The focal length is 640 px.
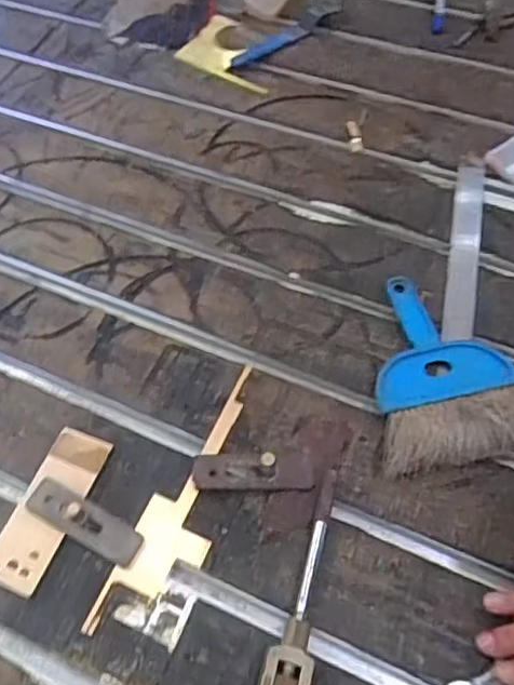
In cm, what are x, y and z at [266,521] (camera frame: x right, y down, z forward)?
(0.7, 14.2, 51.1)

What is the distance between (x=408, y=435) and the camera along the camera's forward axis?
1.770 ft

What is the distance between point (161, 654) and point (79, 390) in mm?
236

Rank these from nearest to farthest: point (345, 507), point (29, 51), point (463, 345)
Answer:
point (345, 507), point (463, 345), point (29, 51)

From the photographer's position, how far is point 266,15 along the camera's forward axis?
85.5 centimetres

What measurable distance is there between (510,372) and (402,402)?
0.105 metres

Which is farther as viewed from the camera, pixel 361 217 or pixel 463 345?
pixel 361 217

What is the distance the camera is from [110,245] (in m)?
0.661

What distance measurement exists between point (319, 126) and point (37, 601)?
1.910 ft

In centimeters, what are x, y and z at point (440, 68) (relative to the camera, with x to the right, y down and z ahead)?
(22.1, -33.2, 80.2)

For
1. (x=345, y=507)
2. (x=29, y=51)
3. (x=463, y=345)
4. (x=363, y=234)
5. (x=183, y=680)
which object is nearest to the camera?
(x=183, y=680)

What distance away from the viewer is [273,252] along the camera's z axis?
2.166ft

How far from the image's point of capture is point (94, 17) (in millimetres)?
865

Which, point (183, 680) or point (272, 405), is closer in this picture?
point (183, 680)

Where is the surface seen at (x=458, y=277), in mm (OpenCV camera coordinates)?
(196, -64, 645)

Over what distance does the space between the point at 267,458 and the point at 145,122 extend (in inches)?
18.03

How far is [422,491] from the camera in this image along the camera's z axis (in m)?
0.530

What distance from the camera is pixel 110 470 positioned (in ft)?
1.760

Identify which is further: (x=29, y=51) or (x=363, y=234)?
(x=29, y=51)

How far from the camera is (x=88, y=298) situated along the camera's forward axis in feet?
2.082

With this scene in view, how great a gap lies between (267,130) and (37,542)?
1.689 feet

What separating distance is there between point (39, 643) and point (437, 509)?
324 millimetres

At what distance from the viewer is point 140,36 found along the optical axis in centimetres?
82.0
